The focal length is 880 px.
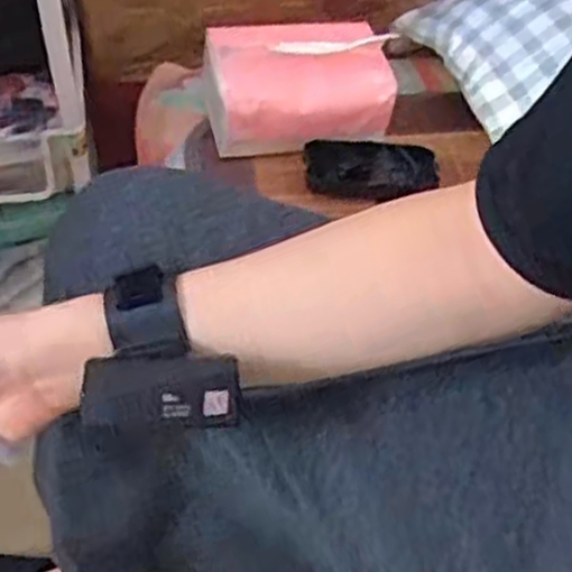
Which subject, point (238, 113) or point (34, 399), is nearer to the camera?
point (34, 399)

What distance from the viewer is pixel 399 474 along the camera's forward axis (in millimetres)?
433

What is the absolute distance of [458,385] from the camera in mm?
449

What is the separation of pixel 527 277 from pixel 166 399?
0.561 feet

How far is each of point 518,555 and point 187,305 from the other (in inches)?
7.63

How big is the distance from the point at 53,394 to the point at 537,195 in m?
0.246

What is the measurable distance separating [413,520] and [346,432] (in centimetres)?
5.6

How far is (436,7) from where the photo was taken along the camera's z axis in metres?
0.872

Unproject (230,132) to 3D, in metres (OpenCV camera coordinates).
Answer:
(-0.046, -0.127, 0.735)

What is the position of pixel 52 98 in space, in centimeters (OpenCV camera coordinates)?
(-20.7, -16.6, 78.6)

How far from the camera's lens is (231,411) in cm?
40.0

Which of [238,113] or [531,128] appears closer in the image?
[531,128]

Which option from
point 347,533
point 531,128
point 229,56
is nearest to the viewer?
point 531,128

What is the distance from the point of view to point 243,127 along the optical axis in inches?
28.91

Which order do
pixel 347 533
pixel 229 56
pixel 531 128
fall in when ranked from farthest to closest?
pixel 229 56
pixel 347 533
pixel 531 128

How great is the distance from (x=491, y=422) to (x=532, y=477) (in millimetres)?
34

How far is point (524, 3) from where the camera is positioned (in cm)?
79.7

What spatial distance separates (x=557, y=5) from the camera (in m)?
0.779

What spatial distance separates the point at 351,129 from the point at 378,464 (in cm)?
38.9

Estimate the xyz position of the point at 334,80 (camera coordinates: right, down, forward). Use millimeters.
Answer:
(40, -168, 725)

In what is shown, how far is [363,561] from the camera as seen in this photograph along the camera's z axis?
423 mm

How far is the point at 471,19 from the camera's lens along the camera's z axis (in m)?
0.818
